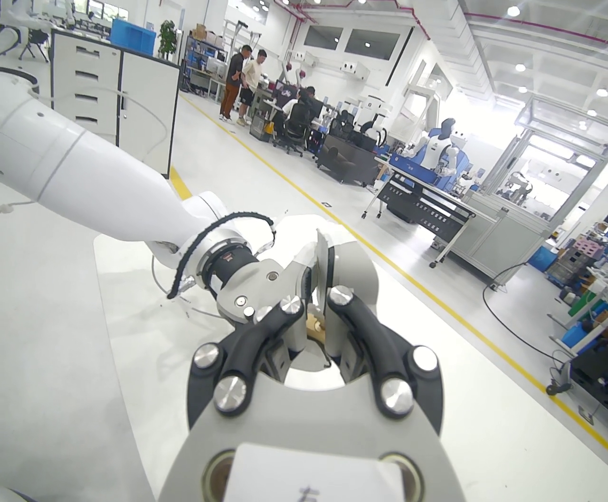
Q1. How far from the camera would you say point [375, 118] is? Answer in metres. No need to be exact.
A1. 4.01 m

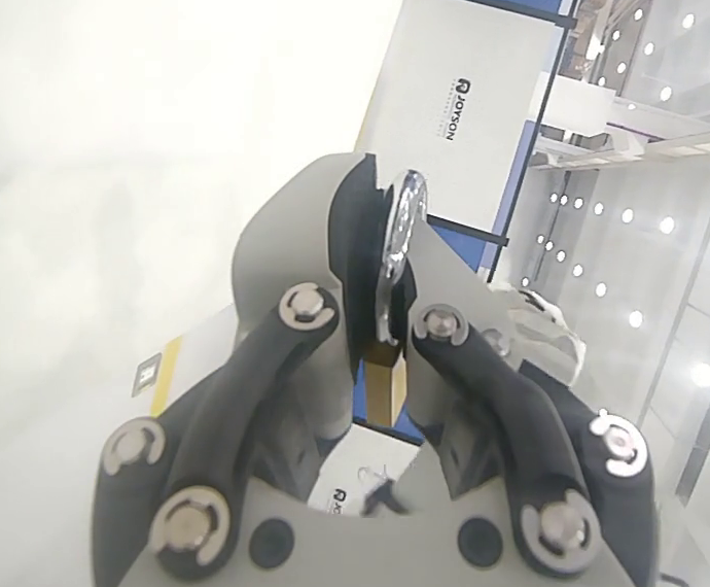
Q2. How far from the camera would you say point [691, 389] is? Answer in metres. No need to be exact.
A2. 5.83 m

